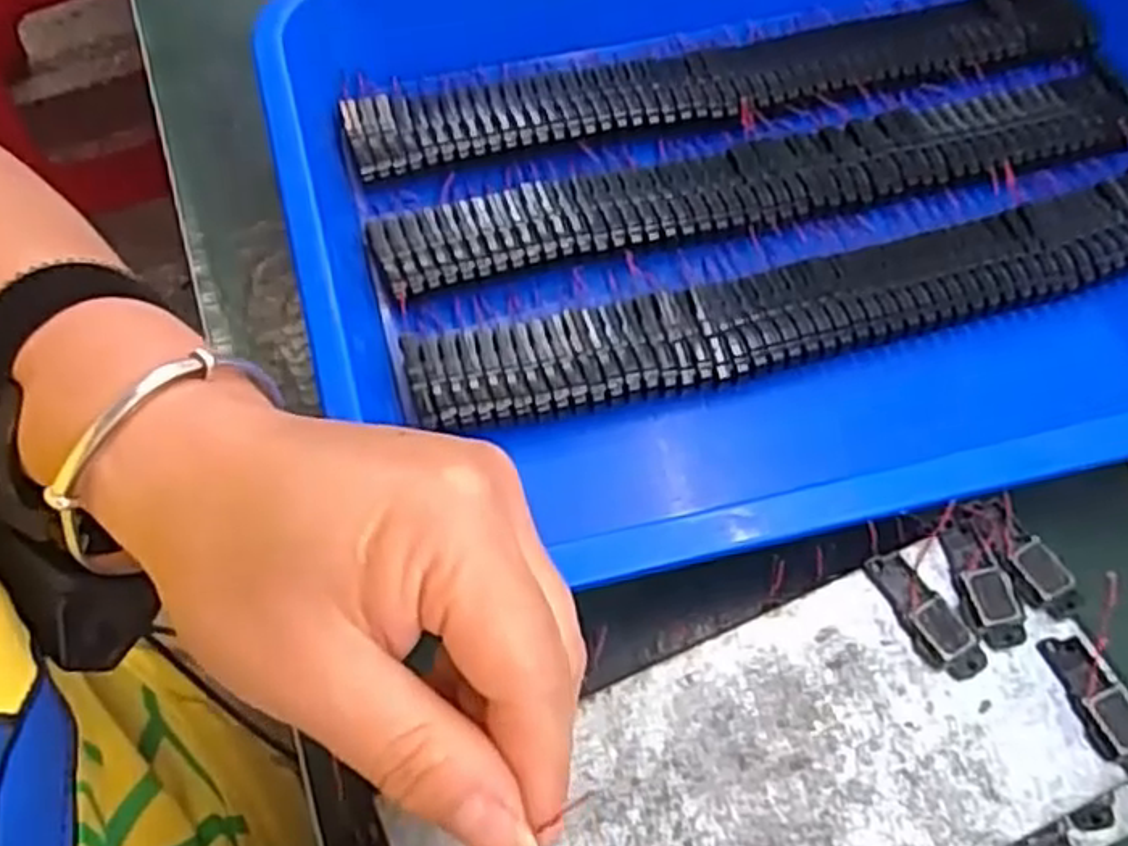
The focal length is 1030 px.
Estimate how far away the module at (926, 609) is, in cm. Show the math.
Endpoints: (883, 556), (970, 677)
Physical span ≈ 4.2 cm
Span in the image = sqrt((970 - 883)^2 + (677 - 556)^2) = 149 px
Distance from the camera = focal length * physical span / span in the image = 1030 * 4.2 / 149 = 29.0 cm
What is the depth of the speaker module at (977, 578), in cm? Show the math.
Endpoints: (957, 523), (1007, 649)
Physical span ≈ 3.9 cm
Span in the image = sqrt((1007 - 957)^2 + (649 - 523)^2) = 136 px
Distance from the camera = focal length * physical span / span in the image = 1030 * 3.9 / 136 = 29.5 cm
